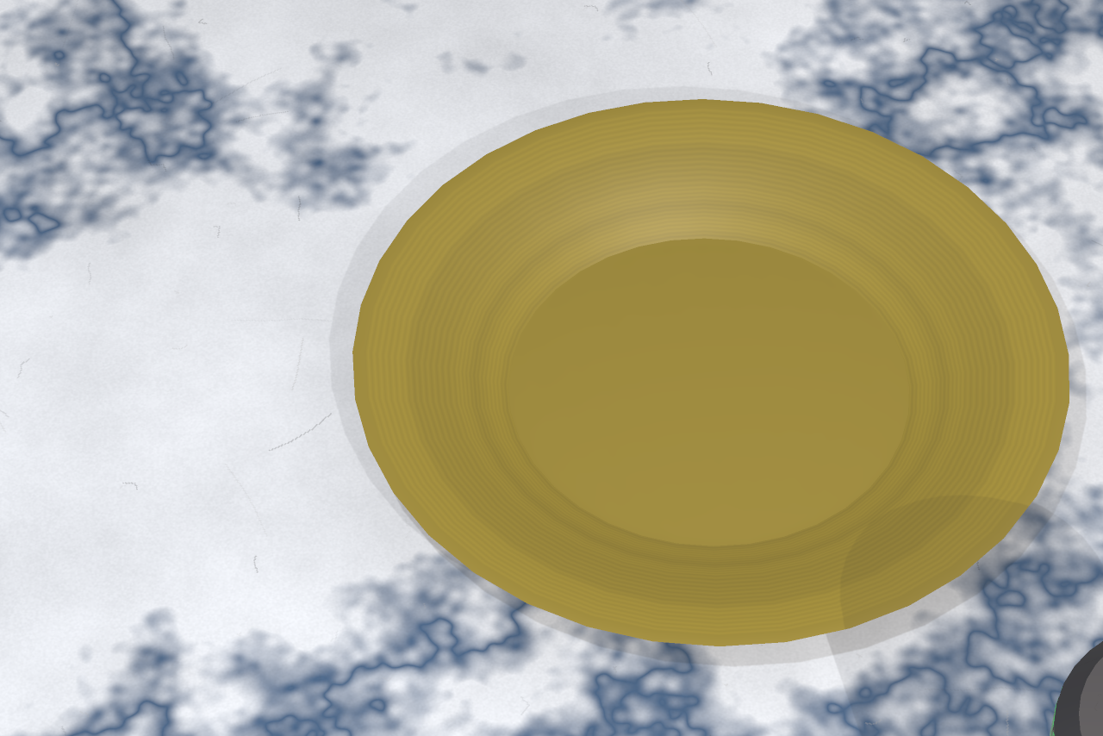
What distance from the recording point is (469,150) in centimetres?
87.0

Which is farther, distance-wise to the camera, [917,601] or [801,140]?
[801,140]

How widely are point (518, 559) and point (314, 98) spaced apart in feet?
0.581

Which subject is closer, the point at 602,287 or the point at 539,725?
the point at 539,725

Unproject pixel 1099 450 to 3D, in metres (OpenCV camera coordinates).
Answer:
(0.135, 0.020, 0.803)

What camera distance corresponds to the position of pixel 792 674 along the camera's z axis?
76.0 centimetres

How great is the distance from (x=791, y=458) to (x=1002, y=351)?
0.197 feet

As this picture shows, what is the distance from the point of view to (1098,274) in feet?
2.759

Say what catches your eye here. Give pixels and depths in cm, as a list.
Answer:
- plate [711, 372]: 81.4 cm

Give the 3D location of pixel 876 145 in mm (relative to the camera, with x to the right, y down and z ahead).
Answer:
(85, -58, 848)

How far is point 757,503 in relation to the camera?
78.8 centimetres

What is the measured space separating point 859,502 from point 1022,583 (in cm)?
4.4

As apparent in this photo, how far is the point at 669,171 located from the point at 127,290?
0.144 m

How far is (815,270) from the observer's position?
837 mm

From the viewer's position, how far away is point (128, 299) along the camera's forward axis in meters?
0.836

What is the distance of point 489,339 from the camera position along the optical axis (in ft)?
2.683

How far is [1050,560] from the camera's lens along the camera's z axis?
30.76 inches
